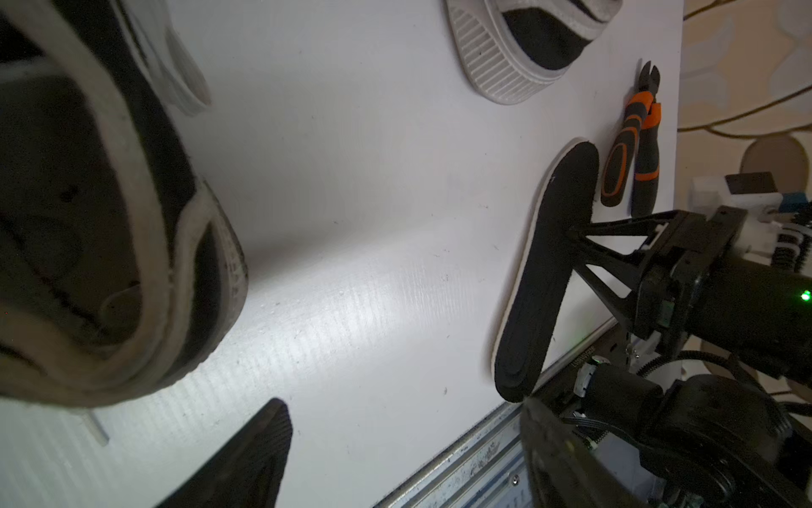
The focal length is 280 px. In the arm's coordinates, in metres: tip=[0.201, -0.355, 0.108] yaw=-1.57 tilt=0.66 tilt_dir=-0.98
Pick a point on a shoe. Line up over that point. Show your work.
Shoe: pixel (125, 276)
Going straight down, the gripper lands at: (324, 326)
Gap right in the image ~ -0.080 m
Gap up in the image ~ 0.041 m
Image right, in the arm's axes = (cos(yaw), sin(yaw)) = (cos(-1.57), sin(-1.57)) = (0.001, -1.000)
Image up, in the arm's axes = (-sin(yaw), cos(yaw)) = (1.000, 0.001)
Move = gap right * image right + gap up * image up = -0.080 * (0.001, -1.000) + 0.041 * (1.000, 0.001) = (0.041, 0.080) m
New position = tip + move = (0.201, -0.355) + (0.041, 0.080) = (0.242, -0.275) m
Distance to move = sqrt(0.041**2 + 0.080**2) = 0.090 m
Lined up before moving (within 0.02 m)? 0.090 >= 0.02, so no
